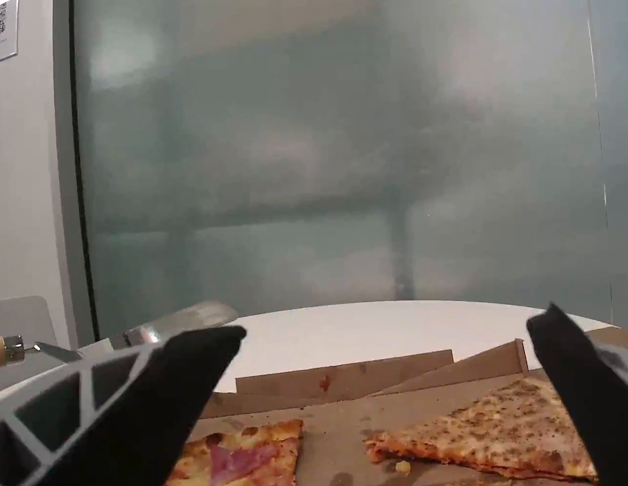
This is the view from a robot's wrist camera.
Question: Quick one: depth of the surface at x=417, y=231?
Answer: 103.3 centimeters

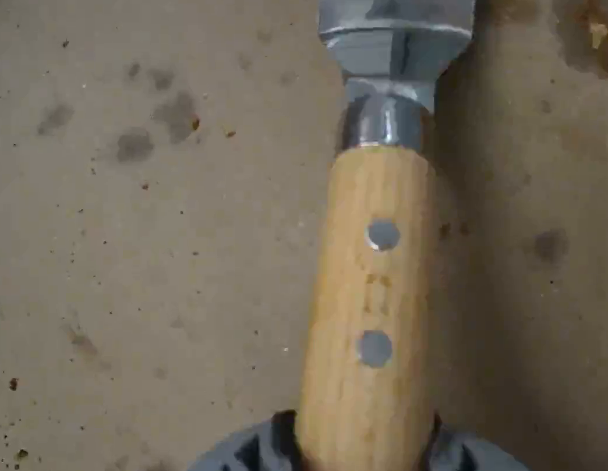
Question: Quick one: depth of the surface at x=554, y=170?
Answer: 15.5 centimeters

